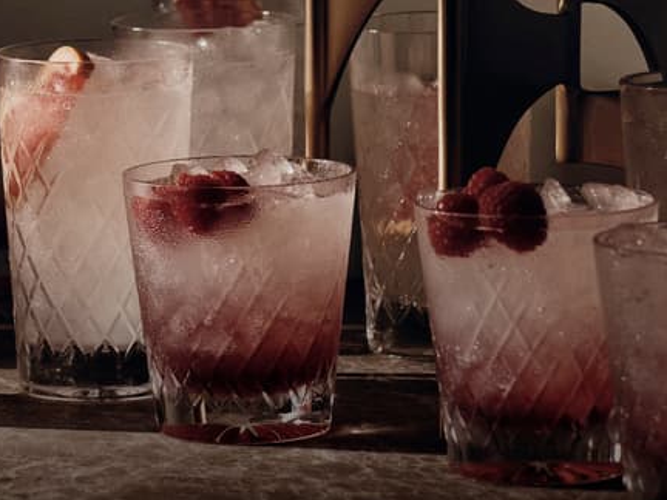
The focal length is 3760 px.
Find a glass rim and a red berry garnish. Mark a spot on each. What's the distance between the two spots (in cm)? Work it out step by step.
Glass rim: at (650, 252), depth ≈ 131.0 cm
Red berry garnish: at (201, 201), depth ≈ 141.1 cm
Offset across the image ≈ 15.4 cm
Depth offset = 141.1 − 131.0 = 10.1 cm
Total distance = √(offset across the image² + depth offset²) = √(15.4² + 10.1²) = 18.4 cm
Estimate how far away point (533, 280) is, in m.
1.371
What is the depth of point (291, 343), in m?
1.424
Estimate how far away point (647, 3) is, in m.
1.530
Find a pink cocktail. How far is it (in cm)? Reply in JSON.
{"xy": [522, 324], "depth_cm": 137.1}
